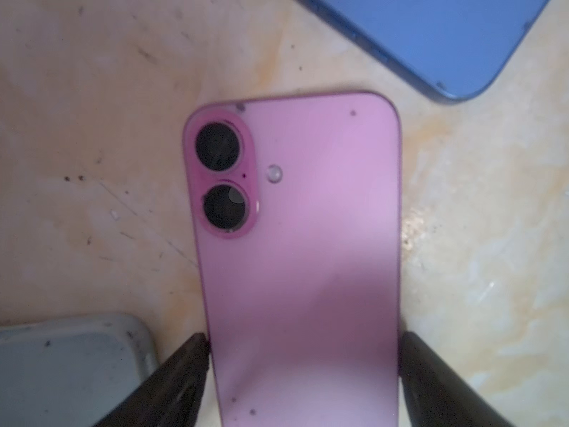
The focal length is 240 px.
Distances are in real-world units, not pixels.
Input: Estimate the distance that separates the spot at (138, 70) and the spot at (88, 293).
Output: About 82 mm.
Input: distance camera the spot at (88, 293)
Output: About 102 mm.
Input: Looking at this photo, what's the depth of the spot at (216, 319)?
Output: About 90 mm.
